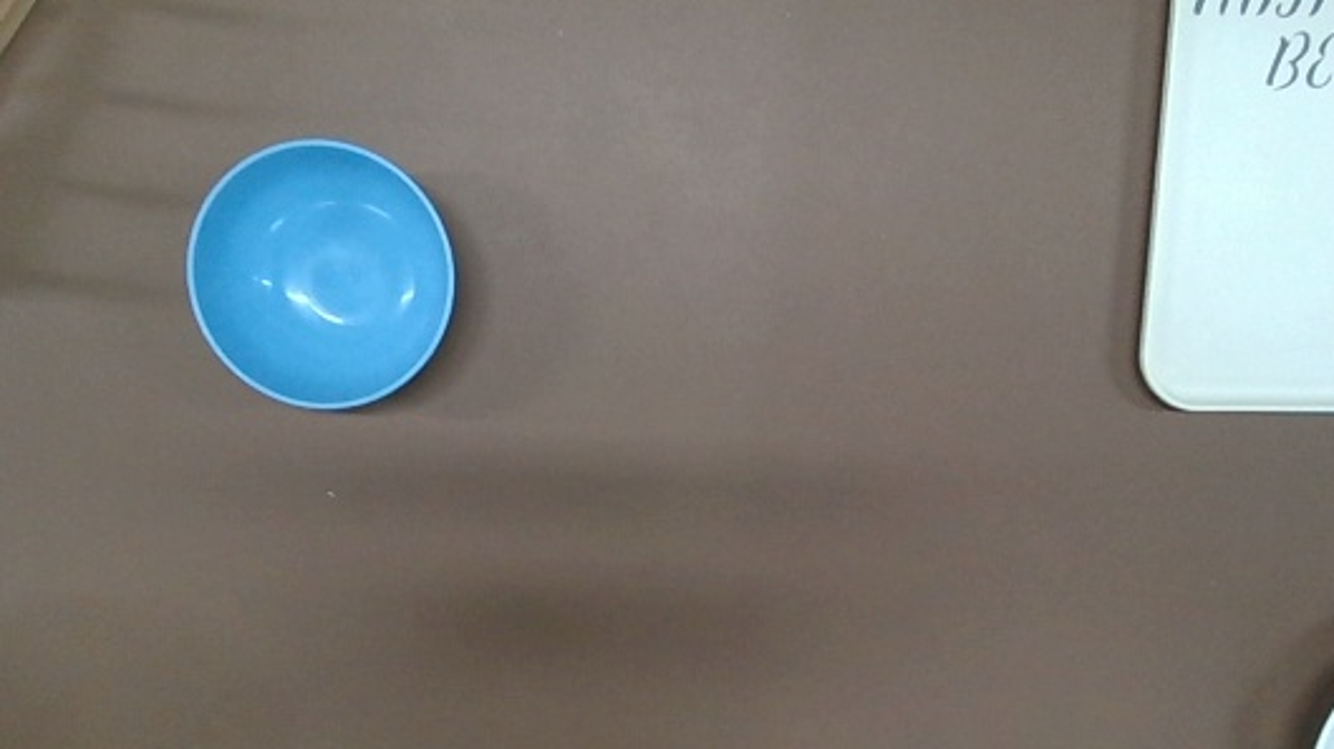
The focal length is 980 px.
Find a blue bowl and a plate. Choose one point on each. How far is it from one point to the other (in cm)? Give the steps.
Blue bowl: at (319, 250), depth ~ 52.6 cm
Plate: at (1289, 261), depth ~ 54.7 cm
Gap in the image plane ~ 54.0 cm
Depth gap = 54.7 - 52.6 = 2.1 cm
Total distance = sqrt(gap in the image plane**2 + depth gap**2) = sqrt(54.0**2 + 2.1**2) = 54.0 cm
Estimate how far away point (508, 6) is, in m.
0.52
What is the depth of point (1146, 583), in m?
0.58
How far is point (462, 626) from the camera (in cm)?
57.3
